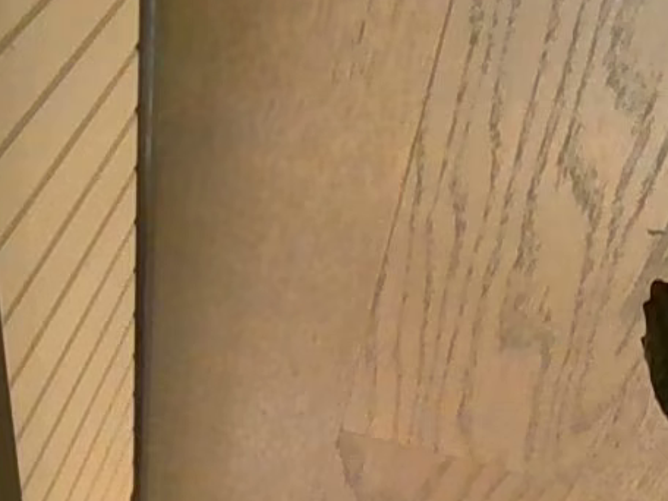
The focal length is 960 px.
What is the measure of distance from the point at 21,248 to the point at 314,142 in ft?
0.729

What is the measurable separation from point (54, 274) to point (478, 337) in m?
0.276

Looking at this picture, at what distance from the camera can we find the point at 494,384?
490mm

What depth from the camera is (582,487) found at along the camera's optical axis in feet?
1.725

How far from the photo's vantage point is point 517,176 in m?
0.416

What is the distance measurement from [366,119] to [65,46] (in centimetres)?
20.4

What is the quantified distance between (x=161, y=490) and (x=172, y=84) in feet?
0.925

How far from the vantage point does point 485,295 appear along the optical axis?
0.456m

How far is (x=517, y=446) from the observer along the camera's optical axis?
51.4cm

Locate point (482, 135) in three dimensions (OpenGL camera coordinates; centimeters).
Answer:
(5.9, 4.6, -40.7)

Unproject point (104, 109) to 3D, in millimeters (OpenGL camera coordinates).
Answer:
(-63, 38, -258)

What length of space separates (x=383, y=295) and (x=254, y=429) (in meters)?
0.127

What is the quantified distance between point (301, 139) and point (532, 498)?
0.828ft

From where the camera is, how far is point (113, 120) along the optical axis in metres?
0.267

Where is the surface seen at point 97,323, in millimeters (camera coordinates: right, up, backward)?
(-74, -23, -291)

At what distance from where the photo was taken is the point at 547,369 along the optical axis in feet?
1.570

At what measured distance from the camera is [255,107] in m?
0.412

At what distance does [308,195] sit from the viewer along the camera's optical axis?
43.5 cm
